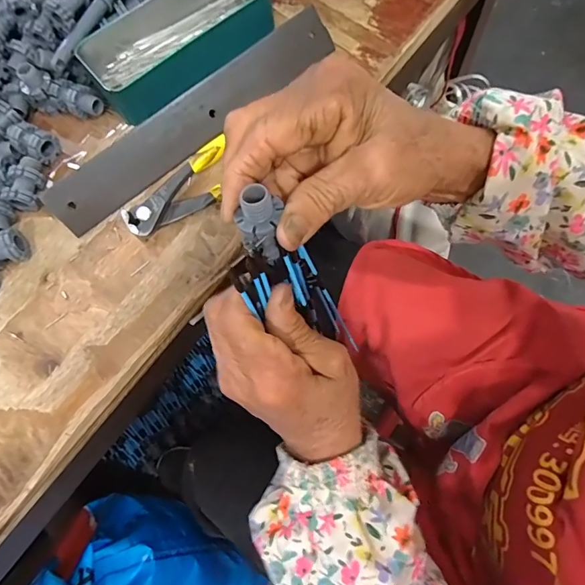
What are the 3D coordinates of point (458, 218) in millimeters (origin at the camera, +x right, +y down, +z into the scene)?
(100, -45, 251)

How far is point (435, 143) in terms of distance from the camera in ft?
0.643

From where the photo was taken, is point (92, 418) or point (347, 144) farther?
point (92, 418)

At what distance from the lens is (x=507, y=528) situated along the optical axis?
0.988ft

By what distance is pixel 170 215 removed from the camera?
299mm

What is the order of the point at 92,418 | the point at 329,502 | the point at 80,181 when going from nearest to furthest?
the point at 329,502 → the point at 92,418 → the point at 80,181

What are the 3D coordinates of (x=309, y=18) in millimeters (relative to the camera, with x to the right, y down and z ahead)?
(13, -213, 324)

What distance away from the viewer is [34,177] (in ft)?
0.996

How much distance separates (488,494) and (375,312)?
0.176 meters

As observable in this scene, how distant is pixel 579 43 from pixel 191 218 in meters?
1.657

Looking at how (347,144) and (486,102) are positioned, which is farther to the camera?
(486,102)

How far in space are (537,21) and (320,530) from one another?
68.57 inches

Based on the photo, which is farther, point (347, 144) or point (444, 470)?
point (444, 470)

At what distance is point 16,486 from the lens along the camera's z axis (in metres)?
0.246

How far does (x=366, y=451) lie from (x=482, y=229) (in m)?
0.148

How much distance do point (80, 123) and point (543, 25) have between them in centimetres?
163.0

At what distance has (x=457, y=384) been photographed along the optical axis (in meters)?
0.391

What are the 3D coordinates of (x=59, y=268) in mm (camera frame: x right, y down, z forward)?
(-168, -17, 296)

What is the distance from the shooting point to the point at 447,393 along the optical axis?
1.301 ft

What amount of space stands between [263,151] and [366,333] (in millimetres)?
258

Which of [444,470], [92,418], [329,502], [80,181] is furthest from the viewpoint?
[444,470]

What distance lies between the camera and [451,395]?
39.6 centimetres

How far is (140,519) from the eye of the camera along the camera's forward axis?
56.3 cm
